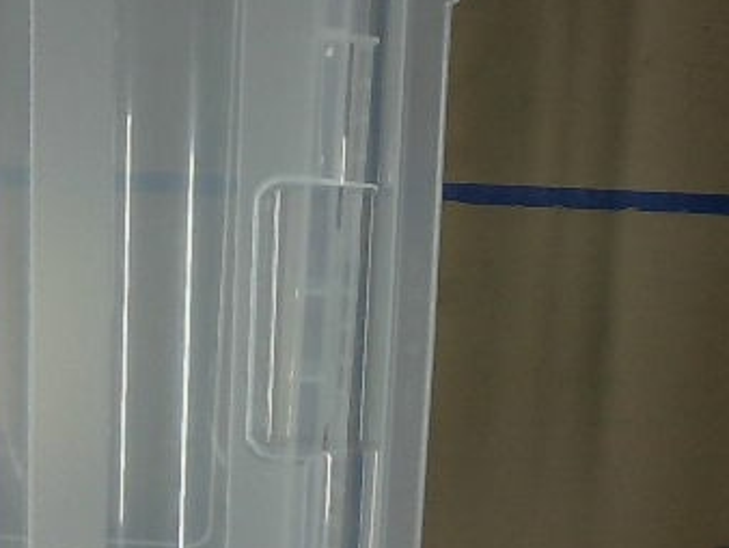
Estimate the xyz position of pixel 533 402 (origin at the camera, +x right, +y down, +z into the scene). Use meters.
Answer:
(0.083, 0.063, 0.501)

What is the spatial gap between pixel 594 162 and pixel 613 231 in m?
0.035

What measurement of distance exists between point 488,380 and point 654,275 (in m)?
0.095

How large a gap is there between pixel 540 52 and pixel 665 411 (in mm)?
187

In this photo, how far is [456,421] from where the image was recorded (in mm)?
500

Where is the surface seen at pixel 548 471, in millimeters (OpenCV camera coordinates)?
(91, 98, 508)

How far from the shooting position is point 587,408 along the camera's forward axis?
503 mm

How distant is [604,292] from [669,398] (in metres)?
0.063

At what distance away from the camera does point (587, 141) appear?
478 mm

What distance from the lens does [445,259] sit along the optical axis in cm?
48.4

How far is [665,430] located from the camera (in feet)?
1.668

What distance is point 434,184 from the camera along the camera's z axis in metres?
0.294

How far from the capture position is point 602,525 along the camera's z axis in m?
0.515

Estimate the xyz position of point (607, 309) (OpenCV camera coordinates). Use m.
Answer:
(0.118, 0.017, 0.494)

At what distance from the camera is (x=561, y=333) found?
495 millimetres

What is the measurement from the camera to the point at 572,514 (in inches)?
20.20

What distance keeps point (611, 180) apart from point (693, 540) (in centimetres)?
18.9

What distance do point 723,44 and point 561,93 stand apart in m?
0.080
